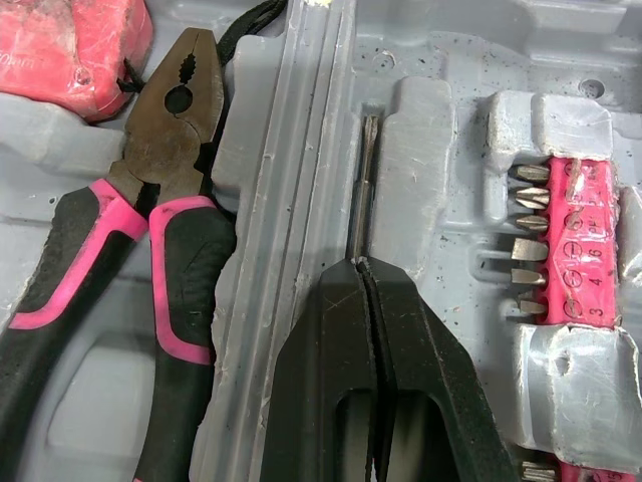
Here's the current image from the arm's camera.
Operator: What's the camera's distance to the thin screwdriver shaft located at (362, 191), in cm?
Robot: It's roughly 11.3 cm from the lens.
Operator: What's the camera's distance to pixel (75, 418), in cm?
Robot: Depth: 9.7 cm.
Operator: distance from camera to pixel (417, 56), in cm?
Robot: The camera is 13.4 cm from pixel (417, 56).
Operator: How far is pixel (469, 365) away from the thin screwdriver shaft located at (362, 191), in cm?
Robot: roughly 6.0 cm
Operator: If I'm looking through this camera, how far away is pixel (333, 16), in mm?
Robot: Around 125 mm.
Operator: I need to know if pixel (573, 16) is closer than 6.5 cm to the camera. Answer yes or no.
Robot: No.
